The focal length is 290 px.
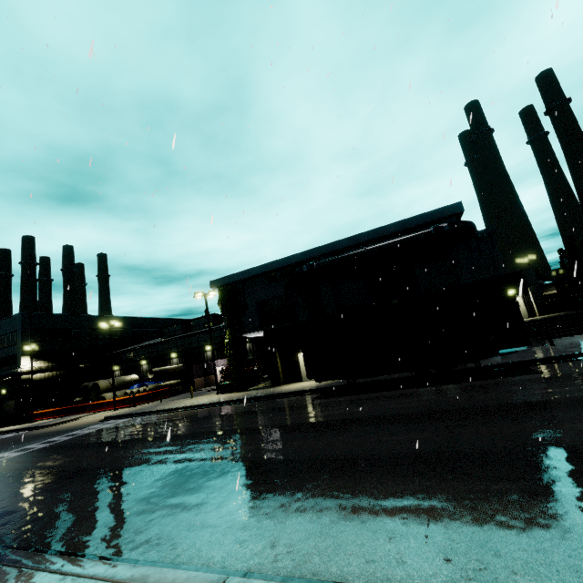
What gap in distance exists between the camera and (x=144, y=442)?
14.1 m

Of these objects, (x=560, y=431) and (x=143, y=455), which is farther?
(x=143, y=455)

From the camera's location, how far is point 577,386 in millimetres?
9938

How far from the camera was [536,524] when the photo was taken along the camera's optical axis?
4.05m

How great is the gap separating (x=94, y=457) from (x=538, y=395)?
17.7m

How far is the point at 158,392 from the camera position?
34812 millimetres

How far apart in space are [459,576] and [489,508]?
155 centimetres

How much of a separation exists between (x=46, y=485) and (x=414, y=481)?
12.3 m

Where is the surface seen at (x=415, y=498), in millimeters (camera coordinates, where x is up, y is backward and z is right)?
(-3699, -5203, 2219)

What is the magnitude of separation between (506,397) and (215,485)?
9953mm

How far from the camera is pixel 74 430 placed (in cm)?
2352

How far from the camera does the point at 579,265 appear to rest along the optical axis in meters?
79.2

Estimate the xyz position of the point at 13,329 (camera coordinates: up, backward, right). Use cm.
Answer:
(-542, -4181, -3992)

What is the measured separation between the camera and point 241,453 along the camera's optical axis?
31.6ft

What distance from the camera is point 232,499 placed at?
6488mm

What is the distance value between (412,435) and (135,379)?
139 feet

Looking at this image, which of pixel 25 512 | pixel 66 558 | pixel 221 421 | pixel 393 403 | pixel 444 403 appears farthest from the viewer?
pixel 221 421

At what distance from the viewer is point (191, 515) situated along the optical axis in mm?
6141

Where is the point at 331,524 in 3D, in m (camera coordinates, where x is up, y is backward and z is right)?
(-3.94, -4.93, 0.67)

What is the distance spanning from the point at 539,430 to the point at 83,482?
1356 centimetres

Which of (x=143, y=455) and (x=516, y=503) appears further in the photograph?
(x=143, y=455)

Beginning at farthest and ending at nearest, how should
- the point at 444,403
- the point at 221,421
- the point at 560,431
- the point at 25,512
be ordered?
the point at 221,421 → the point at 444,403 → the point at 25,512 → the point at 560,431
